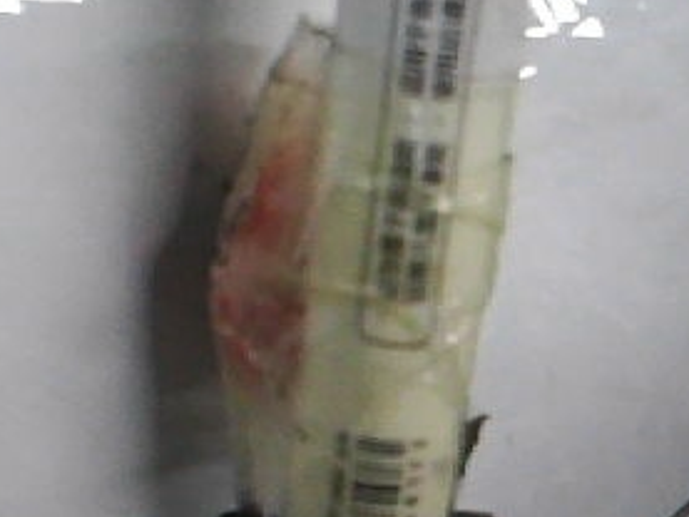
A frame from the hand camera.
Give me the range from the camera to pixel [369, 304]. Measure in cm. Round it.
10cm
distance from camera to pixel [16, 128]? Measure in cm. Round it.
11cm
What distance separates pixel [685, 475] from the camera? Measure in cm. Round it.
18cm
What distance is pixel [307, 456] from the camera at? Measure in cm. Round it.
10cm
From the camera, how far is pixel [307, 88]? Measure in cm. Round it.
10cm
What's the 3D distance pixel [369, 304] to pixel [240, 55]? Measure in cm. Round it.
3cm
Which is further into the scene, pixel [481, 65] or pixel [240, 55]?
Pixel [240, 55]
